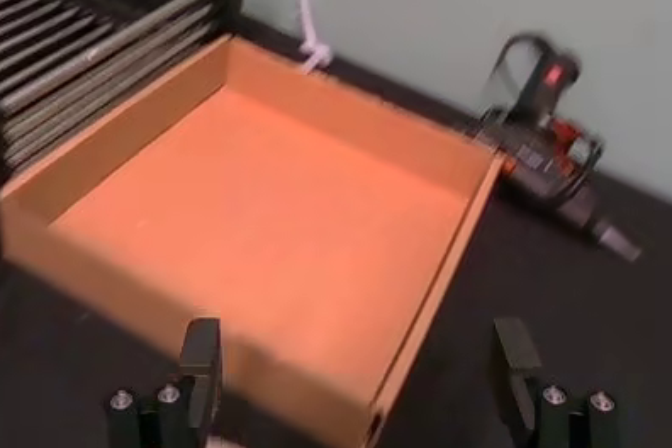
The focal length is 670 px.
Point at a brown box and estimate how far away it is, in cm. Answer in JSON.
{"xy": [255, 196], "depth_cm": 39.1}
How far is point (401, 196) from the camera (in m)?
0.418
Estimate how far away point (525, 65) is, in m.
0.487
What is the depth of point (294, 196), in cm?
39.8
